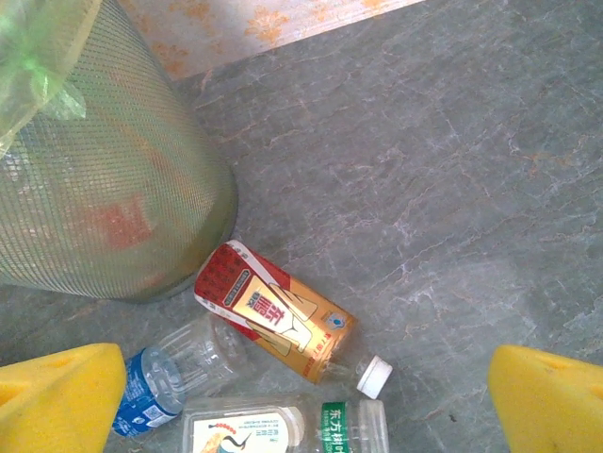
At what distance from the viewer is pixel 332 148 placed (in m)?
0.425

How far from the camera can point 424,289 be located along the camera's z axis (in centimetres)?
34.4

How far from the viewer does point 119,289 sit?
32.1cm

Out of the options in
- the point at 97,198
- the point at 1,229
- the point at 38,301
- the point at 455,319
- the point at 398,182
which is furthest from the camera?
the point at 38,301

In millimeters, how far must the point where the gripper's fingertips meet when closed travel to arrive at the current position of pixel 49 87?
176

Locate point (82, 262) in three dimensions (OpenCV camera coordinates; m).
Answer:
(-0.157, 0.028, 0.257)

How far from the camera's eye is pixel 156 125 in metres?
0.271

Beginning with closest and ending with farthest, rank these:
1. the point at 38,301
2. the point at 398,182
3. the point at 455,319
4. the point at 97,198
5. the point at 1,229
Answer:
the point at 1,229 → the point at 97,198 → the point at 455,319 → the point at 398,182 → the point at 38,301

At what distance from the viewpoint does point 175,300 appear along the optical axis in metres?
0.399

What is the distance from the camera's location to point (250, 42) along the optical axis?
1.629 feet

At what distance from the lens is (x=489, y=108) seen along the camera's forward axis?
39.8cm

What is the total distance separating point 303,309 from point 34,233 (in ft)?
0.625

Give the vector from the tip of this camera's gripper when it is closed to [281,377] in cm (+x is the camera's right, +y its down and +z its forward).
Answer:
(-2.3, 11.0, 25.1)

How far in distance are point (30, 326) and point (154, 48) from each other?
376 mm

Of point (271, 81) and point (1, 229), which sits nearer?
point (1, 229)

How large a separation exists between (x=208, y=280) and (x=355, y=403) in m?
0.168

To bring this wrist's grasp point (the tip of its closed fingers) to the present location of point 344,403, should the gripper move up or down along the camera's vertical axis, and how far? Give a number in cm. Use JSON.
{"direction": "down", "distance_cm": 10.8}

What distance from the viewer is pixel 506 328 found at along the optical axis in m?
0.316

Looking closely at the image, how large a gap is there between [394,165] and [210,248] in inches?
8.44

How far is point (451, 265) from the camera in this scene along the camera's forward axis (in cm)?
34.6

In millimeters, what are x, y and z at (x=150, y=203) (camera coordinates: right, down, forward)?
(-117, -15, 277)

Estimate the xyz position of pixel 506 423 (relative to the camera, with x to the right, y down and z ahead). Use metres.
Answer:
(0.048, 0.048, 0.087)

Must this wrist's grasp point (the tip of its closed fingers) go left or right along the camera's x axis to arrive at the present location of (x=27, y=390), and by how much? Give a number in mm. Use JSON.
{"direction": "left", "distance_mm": 52}

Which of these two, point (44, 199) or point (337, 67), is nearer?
point (44, 199)

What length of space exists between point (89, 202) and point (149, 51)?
0.411ft

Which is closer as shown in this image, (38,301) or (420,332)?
(420,332)

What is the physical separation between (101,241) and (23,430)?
0.216m
